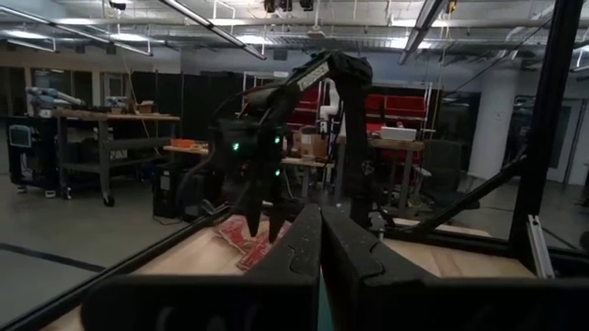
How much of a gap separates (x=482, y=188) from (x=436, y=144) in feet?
9.732

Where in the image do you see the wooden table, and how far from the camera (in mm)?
[460,262], 635 mm

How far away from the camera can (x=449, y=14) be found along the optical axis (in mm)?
3804

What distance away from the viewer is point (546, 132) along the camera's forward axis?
2.037ft

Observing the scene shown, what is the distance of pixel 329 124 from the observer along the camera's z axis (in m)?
3.095

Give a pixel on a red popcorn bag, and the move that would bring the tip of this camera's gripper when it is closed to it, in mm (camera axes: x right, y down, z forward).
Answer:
(241, 236), offset (-129, 129, 534)

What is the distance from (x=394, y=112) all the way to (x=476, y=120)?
6.930 feet

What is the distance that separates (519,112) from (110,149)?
5941mm

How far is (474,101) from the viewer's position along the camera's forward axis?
481.0 cm

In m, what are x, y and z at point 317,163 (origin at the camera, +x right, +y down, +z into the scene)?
(0.223, -0.051, 3.092)

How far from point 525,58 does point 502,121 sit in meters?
1.041

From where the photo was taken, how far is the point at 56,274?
6.730 feet

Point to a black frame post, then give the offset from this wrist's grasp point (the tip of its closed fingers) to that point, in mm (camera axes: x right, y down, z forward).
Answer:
(552,110), offset (522, -138, 503)

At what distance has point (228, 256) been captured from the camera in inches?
22.91

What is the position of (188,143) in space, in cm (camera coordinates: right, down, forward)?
(-129.2, -29.0, 355.1)

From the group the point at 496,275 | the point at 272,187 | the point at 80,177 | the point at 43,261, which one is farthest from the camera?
the point at 80,177

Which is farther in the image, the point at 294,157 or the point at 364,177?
the point at 294,157

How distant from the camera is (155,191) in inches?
129.03

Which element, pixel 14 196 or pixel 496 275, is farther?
pixel 14 196

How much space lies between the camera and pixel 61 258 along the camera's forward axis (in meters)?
2.253
